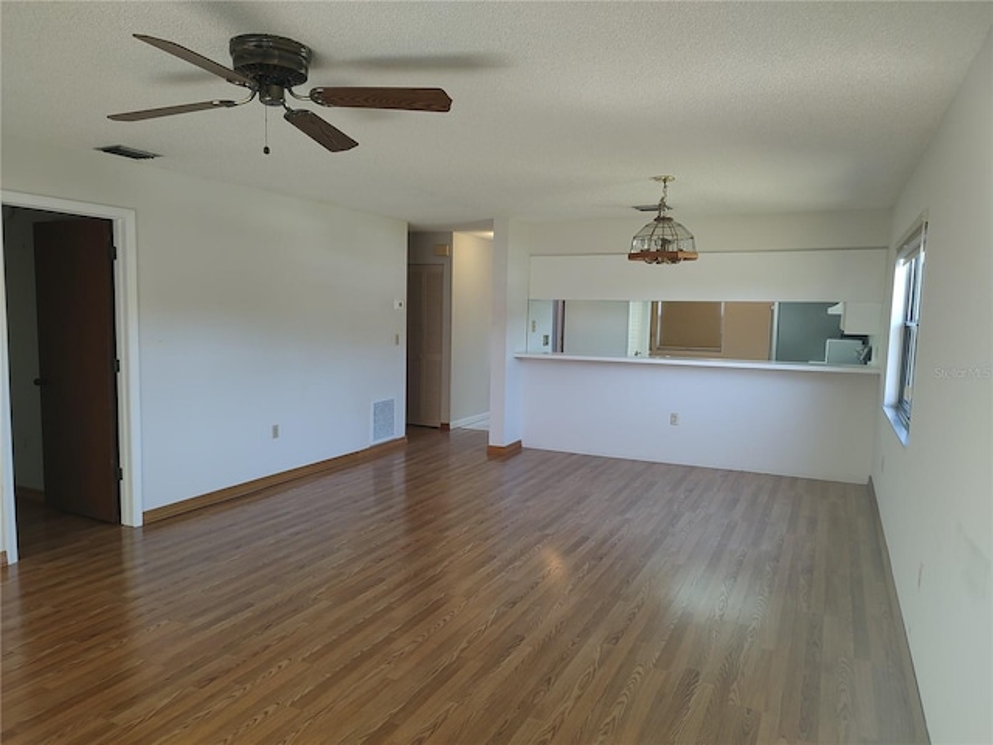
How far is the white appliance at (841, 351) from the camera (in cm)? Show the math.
Edges: (824, 352), (862, 352)
Physical span ~ 33.8 cm
Span in pixels = 862 - 824 = 38 px
Focal length ~ 650 px
Distance = focal length * physical span / span in pixels = 650 * 33.8 / 38 = 578.2 cm
